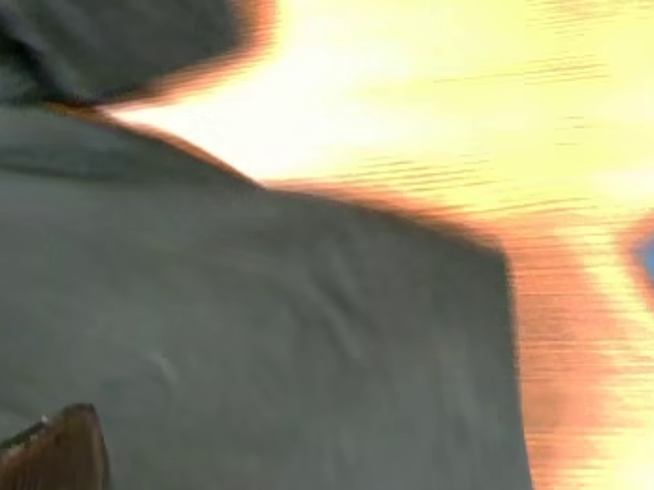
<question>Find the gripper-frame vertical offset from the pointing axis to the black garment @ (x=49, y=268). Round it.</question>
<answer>6 centimeters down</answer>
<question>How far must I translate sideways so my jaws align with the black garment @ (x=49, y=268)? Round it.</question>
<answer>15 centimeters to the left</answer>
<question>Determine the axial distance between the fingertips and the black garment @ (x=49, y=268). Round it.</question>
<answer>16 centimeters</answer>
